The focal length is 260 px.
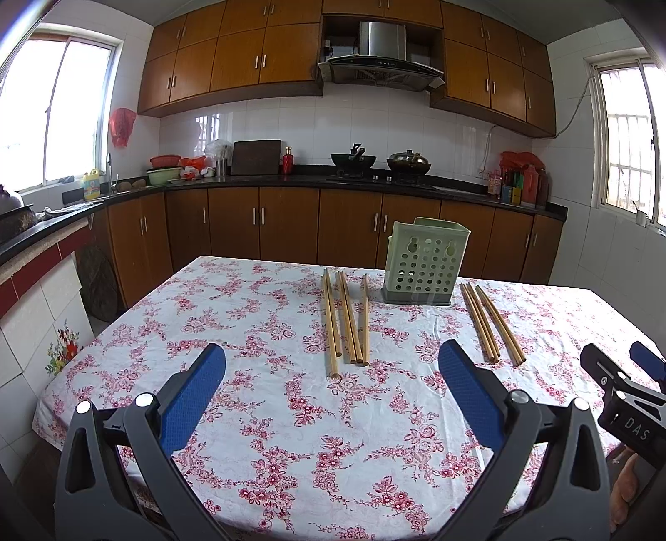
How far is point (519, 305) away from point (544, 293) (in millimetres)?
168

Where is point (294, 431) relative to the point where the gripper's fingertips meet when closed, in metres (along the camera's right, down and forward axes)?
(-0.035, 0.113, 0.070)

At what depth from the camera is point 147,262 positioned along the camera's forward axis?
1.423m

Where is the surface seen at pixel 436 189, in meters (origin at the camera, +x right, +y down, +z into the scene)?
(0.721, -0.564, 1.618)

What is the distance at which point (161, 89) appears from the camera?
1.377 metres

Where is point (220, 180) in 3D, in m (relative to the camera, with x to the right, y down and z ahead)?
(-0.792, -0.634, 1.618)

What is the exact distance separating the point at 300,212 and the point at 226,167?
0.959 meters

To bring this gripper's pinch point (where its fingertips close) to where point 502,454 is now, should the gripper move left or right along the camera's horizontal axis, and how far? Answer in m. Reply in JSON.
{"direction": "right", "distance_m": 0.042}

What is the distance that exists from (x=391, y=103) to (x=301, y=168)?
929 millimetres

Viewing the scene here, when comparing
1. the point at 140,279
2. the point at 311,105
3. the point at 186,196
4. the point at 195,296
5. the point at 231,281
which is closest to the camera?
the point at 195,296

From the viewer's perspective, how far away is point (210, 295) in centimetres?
41.0

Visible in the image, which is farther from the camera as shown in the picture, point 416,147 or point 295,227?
point 416,147

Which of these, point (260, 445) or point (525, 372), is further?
point (525, 372)

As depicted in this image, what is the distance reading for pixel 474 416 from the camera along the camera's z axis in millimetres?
70

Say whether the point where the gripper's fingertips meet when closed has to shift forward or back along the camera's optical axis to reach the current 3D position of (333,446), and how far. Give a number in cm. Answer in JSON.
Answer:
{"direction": "forward", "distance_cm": 5.7}

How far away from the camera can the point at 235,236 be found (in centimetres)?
162.3

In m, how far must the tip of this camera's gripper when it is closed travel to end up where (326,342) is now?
0.209

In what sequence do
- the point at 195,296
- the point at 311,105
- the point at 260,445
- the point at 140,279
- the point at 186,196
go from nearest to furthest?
the point at 260,445 < the point at 195,296 < the point at 140,279 < the point at 186,196 < the point at 311,105

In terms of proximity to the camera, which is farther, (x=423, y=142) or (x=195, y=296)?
(x=423, y=142)

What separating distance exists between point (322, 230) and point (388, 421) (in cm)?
142.9

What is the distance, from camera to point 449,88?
4.389 feet

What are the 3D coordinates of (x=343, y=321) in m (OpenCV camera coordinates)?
(0.017, 0.076, 0.379)

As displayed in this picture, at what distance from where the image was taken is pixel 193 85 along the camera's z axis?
138.7cm

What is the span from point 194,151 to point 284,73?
1137mm

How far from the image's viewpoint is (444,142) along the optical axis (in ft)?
5.956

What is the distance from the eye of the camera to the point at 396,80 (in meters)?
1.507

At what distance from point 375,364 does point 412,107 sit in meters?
2.126
